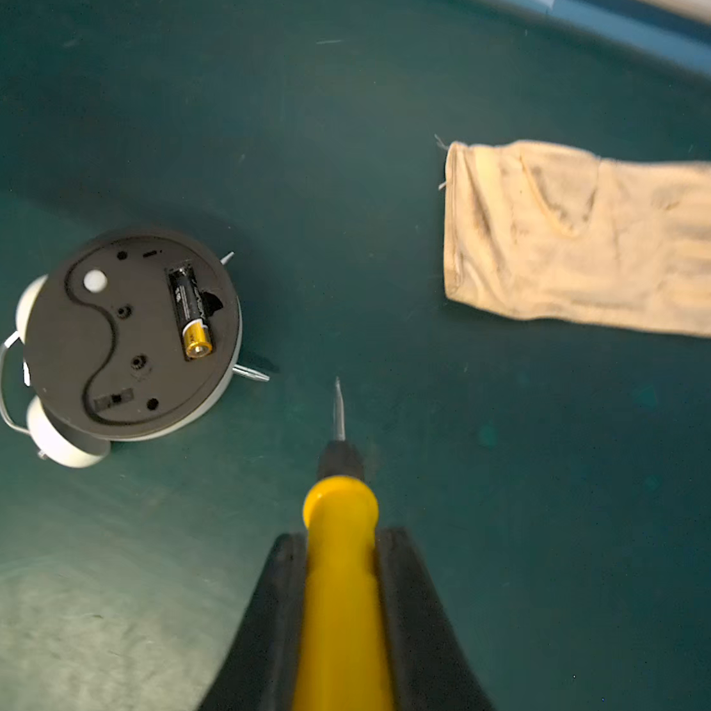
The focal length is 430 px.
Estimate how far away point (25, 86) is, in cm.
36.8
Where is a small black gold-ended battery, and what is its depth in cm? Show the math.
Location: (191, 313)
Edge pixels: (179, 265), (200, 357)
Size in pixels = √((200 − 179)² + (357 − 265)²) = 94 px
Physical size ≈ 5.7 cm
Depth = focal length × physical size / size in pixels = 430 × 5.7 / 94 = 26.1 cm
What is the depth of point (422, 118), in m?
0.379
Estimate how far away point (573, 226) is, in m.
0.336
